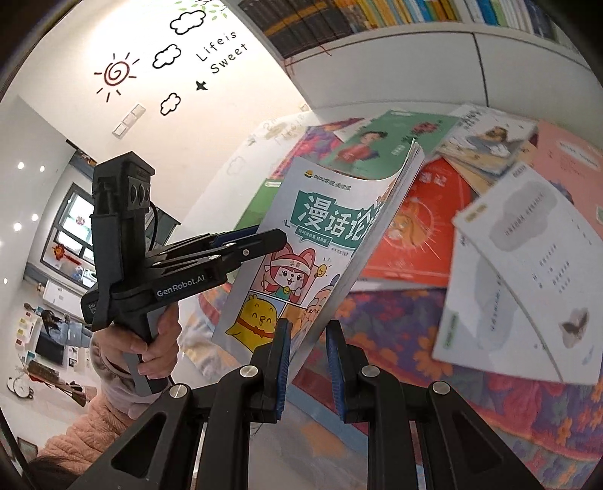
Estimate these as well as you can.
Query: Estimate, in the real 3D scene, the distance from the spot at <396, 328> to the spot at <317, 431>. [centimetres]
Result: 14.3 centimetres
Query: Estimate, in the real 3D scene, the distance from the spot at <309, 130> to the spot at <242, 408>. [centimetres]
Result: 60.0 centimetres
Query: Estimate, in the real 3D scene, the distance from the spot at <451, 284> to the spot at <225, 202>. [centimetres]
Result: 54.5 centimetres
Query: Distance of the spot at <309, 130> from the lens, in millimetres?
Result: 516 millimetres
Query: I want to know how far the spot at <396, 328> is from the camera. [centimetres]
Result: 21.9 centimetres
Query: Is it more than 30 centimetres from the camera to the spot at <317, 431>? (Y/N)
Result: N
